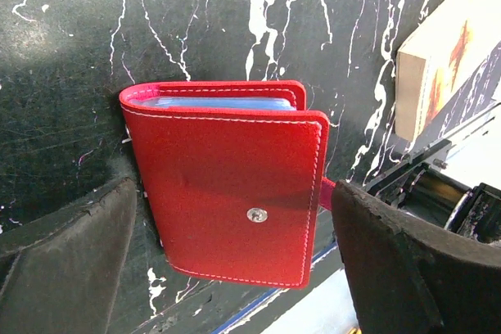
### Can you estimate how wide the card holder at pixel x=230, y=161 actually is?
0.078 m

